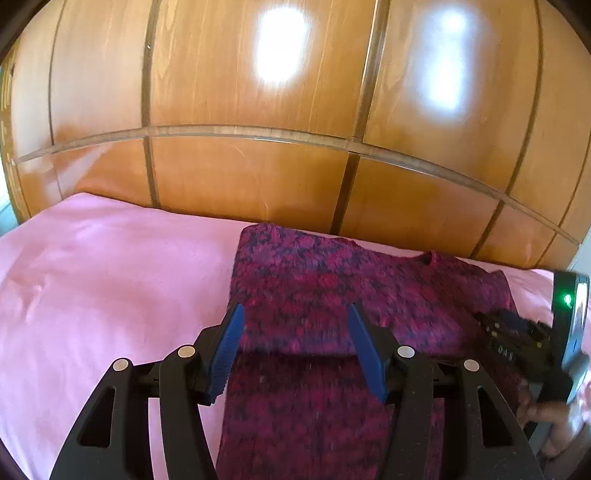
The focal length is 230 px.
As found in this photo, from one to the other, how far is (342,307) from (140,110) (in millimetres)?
477

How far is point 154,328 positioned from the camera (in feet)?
0.678

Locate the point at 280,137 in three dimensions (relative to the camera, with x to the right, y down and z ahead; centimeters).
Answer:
(-2.5, -16.9, 36.0)

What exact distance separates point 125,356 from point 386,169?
462mm

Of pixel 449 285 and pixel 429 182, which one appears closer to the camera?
pixel 449 285

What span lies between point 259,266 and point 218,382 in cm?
16.3

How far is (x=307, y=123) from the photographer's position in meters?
0.345

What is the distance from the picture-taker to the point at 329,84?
307 millimetres

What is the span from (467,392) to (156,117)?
1.670 ft

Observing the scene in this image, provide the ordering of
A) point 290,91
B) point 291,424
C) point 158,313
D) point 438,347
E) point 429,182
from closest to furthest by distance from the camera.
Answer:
point 291,424 → point 438,347 → point 158,313 → point 290,91 → point 429,182

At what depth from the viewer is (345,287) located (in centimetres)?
21.6

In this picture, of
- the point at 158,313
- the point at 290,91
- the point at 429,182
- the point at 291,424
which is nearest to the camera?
the point at 291,424

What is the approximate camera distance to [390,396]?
0.059 meters

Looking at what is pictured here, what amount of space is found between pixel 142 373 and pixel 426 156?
46.0cm

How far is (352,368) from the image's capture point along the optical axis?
16.4 cm

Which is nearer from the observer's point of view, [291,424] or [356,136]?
[291,424]

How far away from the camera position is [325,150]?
0.368 m

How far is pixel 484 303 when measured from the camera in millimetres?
220

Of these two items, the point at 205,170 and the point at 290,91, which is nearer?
the point at 290,91

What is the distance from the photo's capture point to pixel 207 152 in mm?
375

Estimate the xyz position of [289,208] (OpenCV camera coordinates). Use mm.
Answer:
(-12, -58, 427)

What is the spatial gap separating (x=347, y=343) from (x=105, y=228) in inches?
16.99

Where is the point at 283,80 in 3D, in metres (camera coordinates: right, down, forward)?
(-0.020, -0.254, 0.307)
